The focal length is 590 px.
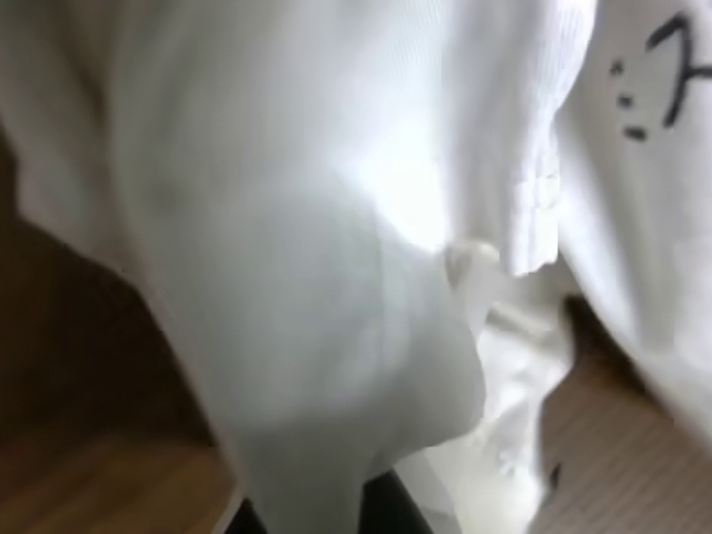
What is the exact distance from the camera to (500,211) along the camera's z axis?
13.4 cm

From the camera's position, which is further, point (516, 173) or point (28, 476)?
point (28, 476)

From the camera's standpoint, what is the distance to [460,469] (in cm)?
15.5

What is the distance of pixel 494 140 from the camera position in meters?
0.130

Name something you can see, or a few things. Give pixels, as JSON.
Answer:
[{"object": "T-shirt", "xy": [344, 197]}]

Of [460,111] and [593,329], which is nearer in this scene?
[460,111]

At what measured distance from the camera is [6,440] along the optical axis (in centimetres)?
16.4

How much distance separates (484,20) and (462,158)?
0.029 meters

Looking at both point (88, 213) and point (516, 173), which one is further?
point (88, 213)

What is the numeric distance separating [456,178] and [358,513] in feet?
0.260

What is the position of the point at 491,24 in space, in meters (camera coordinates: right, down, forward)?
(0.028, -0.051, 0.123)

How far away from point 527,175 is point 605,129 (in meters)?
0.020

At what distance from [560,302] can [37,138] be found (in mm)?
154

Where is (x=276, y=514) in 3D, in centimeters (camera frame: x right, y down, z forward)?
(-0.9, 2.9, 6.8)

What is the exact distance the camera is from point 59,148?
0.157 m

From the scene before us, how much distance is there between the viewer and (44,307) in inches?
6.73

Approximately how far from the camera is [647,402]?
17.6 centimetres

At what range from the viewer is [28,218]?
175 millimetres
